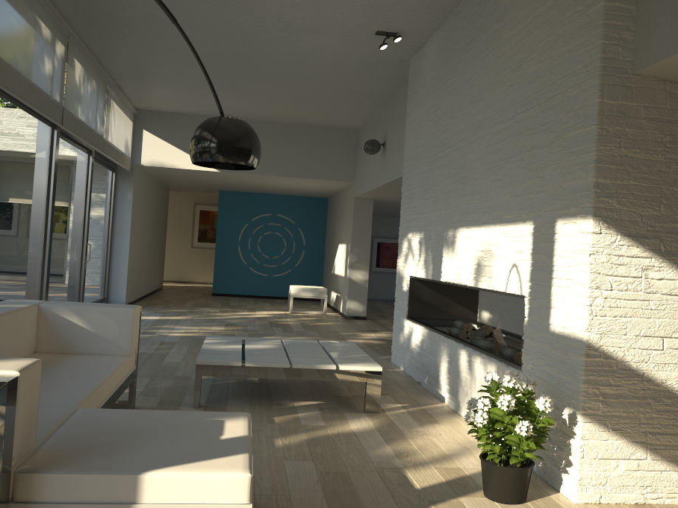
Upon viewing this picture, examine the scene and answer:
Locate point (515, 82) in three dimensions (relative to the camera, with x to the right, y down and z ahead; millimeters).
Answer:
(1054, -1025, 3925)

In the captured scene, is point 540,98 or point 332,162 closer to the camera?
point 540,98

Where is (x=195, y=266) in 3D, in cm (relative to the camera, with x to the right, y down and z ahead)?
(-377, 33, 1742)

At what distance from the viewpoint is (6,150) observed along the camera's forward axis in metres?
5.11

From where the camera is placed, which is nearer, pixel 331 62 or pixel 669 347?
pixel 669 347

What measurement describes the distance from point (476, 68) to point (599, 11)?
165 centimetres

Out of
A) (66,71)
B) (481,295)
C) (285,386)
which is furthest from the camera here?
(481,295)

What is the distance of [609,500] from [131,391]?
276 cm

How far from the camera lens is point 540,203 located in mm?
3488

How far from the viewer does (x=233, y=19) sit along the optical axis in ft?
19.1

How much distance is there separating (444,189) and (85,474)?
3802 millimetres

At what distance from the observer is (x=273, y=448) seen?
138 inches

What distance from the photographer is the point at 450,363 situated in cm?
480

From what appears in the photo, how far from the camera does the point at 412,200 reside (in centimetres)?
622

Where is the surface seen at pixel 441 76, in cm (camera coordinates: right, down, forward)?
(86, -148, 548)

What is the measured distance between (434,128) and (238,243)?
28.6 feet

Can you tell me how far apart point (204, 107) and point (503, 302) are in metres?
5.12

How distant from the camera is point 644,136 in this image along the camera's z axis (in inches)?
118

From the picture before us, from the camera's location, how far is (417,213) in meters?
6.00

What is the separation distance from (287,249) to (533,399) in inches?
438

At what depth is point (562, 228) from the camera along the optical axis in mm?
3241

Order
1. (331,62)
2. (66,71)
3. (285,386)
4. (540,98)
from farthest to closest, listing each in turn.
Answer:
(331,62)
(66,71)
(285,386)
(540,98)

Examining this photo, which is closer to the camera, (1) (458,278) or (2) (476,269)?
(2) (476,269)
